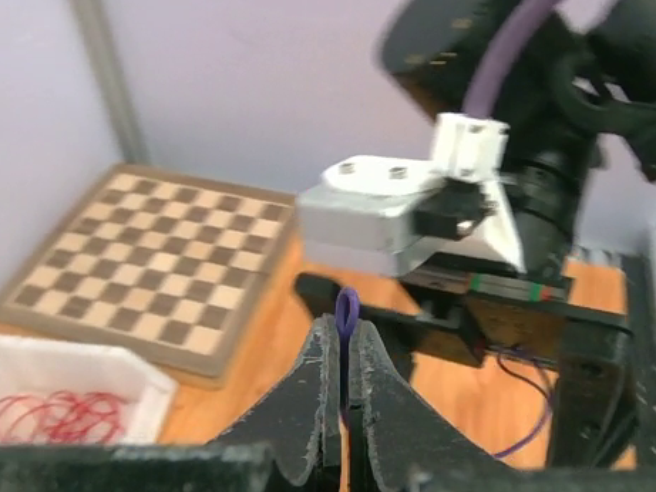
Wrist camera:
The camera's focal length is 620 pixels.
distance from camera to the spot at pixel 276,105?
Depth: 80.9 cm.
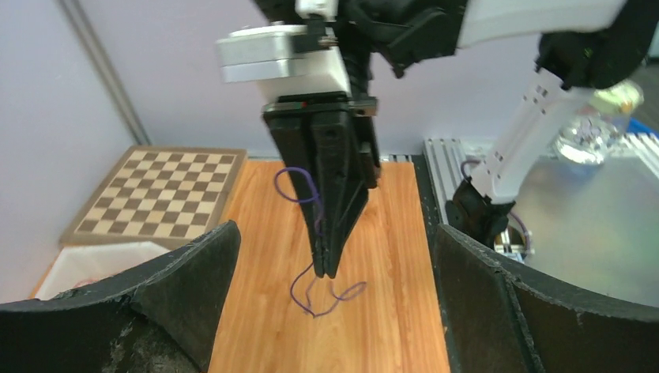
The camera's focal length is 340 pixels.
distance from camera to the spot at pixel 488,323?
Depth: 9.4 cm.
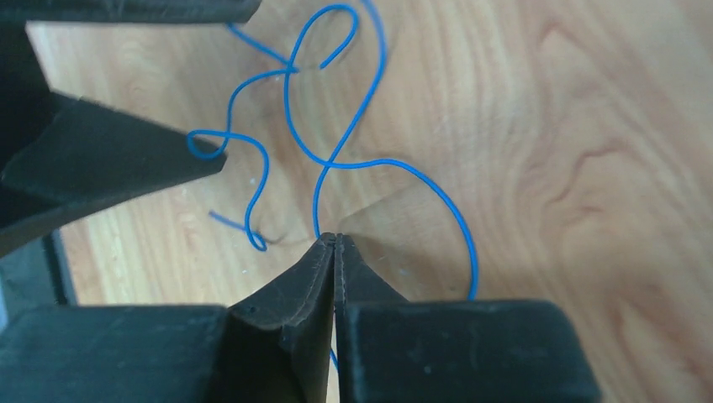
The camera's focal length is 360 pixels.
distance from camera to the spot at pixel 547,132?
Depth: 11.1 cm.
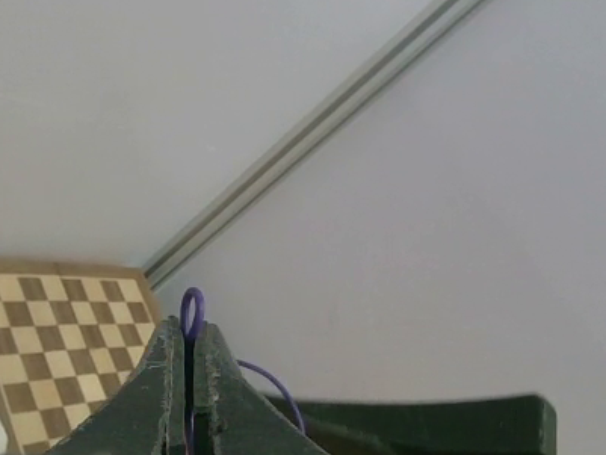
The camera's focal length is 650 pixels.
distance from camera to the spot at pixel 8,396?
Depth: 57.0 cm.
